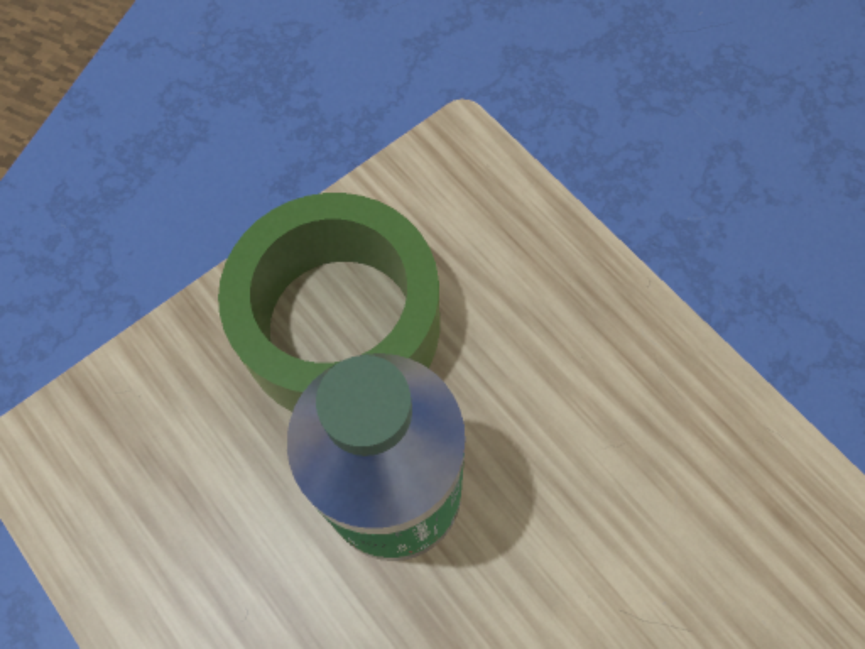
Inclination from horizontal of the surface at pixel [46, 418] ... 0 degrees
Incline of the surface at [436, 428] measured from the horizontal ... 57 degrees
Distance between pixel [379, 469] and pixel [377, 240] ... 168 mm
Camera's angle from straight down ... 22 degrees
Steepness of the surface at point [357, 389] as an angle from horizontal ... 0 degrees
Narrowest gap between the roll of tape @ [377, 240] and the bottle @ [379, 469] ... 8 mm
